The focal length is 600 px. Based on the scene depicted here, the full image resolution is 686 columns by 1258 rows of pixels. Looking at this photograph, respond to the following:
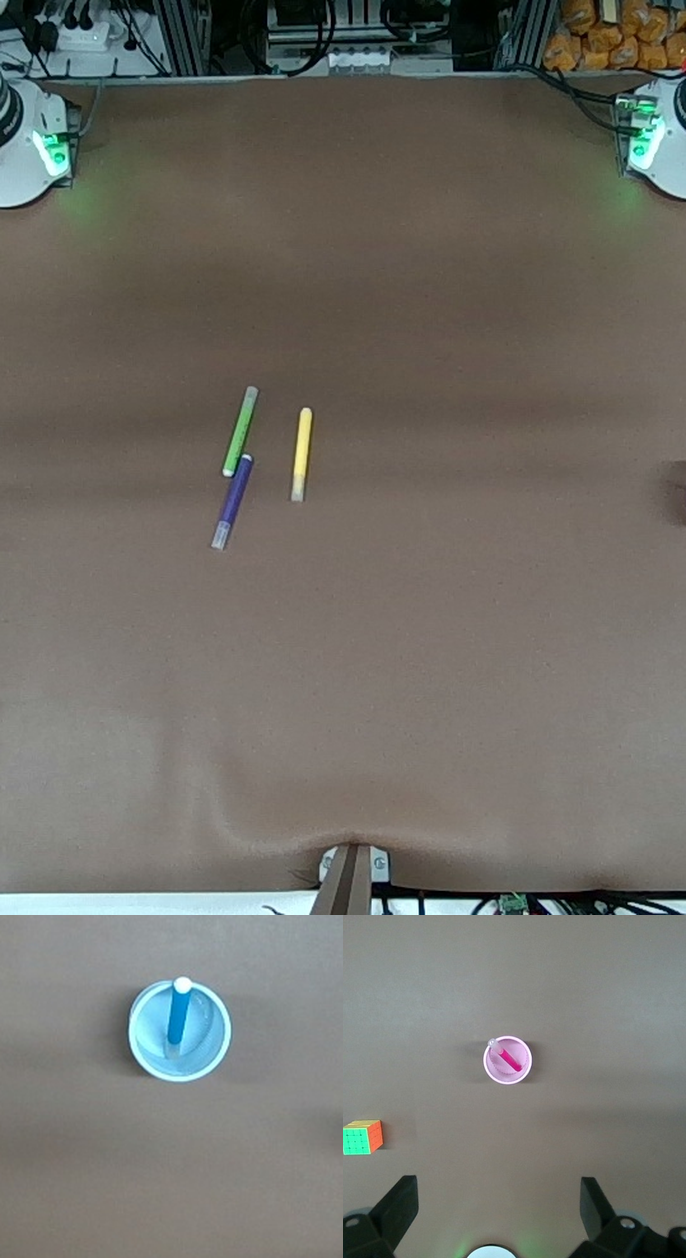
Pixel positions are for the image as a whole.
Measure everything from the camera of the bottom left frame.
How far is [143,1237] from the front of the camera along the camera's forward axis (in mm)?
670

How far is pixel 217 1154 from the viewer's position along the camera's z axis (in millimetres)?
659

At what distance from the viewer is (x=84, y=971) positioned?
61.1cm

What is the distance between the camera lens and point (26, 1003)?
612 millimetres

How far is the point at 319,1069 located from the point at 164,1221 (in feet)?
0.779

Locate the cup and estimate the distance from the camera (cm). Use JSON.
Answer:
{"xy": [205, 1048], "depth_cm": 59.4}

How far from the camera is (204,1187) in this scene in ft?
2.181

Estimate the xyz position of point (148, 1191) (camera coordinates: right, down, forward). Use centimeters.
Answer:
(-2.7, 11.6, 66.0)

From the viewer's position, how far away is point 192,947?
0.616 m

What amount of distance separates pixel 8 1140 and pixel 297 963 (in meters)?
0.358

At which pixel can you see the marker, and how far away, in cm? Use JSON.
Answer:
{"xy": [176, 1018], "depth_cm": 57.6}

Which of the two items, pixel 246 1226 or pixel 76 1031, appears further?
pixel 246 1226

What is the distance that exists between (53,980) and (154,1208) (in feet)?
0.892

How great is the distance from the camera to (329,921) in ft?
2.043

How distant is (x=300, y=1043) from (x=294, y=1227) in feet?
0.683

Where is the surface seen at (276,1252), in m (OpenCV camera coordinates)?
(0.117, 0.189, 0.686)

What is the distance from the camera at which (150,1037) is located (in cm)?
62.1

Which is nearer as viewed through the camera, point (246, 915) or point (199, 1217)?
point (246, 915)
